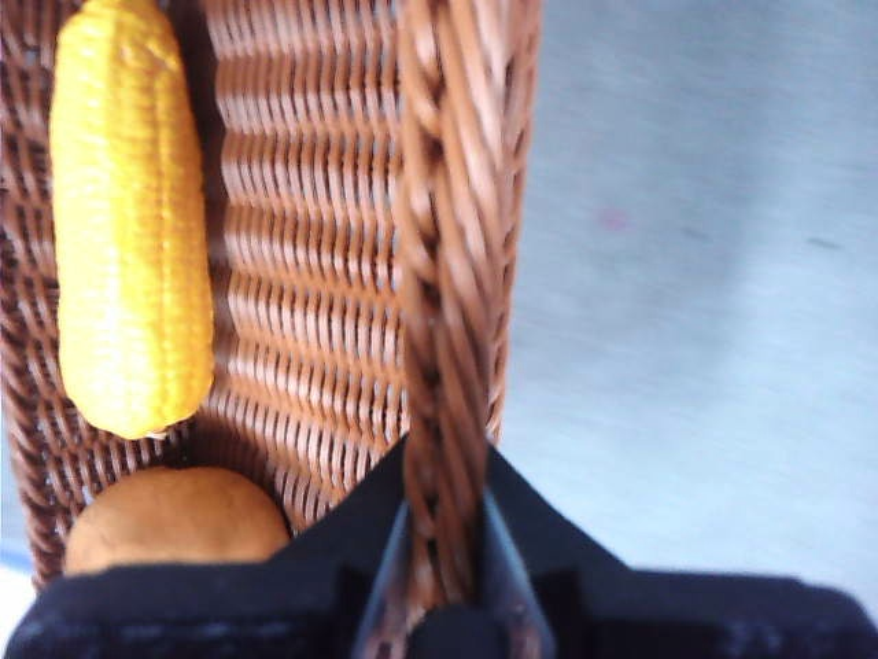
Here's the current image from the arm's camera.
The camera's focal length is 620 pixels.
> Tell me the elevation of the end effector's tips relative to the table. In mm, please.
181 millimeters
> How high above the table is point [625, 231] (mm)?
0 millimeters
